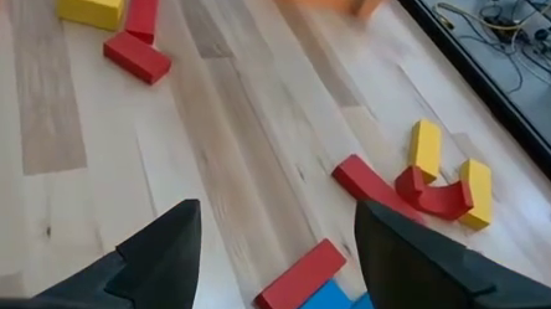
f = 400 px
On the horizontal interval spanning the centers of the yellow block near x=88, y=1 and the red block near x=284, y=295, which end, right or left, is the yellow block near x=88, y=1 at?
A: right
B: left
B
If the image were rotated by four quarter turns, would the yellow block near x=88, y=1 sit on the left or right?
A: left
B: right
A
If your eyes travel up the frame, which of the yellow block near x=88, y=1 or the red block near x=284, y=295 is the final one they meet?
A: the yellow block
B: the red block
A
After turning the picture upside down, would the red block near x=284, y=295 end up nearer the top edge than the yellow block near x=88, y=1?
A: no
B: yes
B
